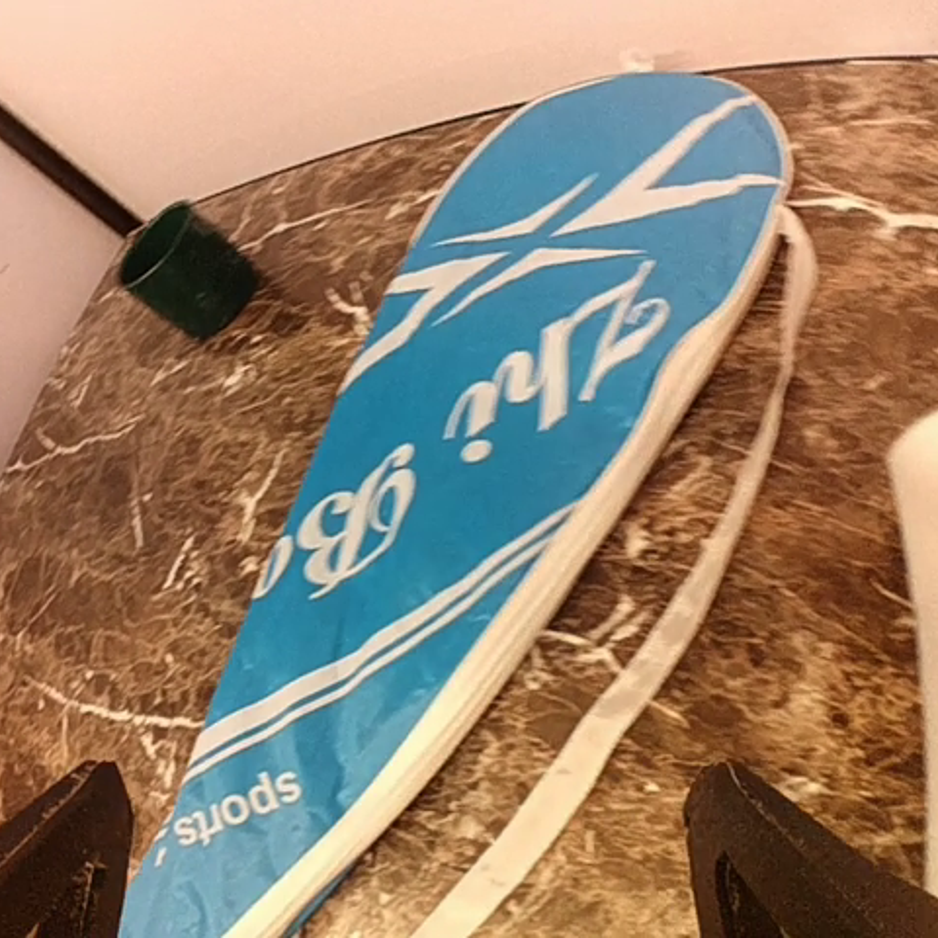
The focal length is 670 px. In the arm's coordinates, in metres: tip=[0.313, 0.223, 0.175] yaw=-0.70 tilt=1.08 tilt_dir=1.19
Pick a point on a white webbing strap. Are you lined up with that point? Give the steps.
White webbing strap: at (569, 780)
Spot straight below the gripper: (642, 812)
Gap right in the image ≈ -0.028 m
Gap up in the image ≈ 0.016 m
Image right, in the arm's axes = (cos(yaw), sin(yaw)) = (cos(-0.70), sin(-0.70)) = (0.765, -0.644)
Image up, in the arm's axes = (-sin(yaw), cos(yaw)) = (0.644, 0.765)
Move = gap right × image right + gap up × image up = -0.028 × (0.765, -0.644) + 0.016 × (0.644, 0.765) = (-0.011, 0.030) m
Target = tip + move = (0.313, 0.223) + (-0.011, 0.030) = (0.302, 0.253) m
Distance to move = √((-0.011)² + 0.030²) = 0.032 m
Lined up (within 0.02 m)? 0.032 ≥ 0.02, so no
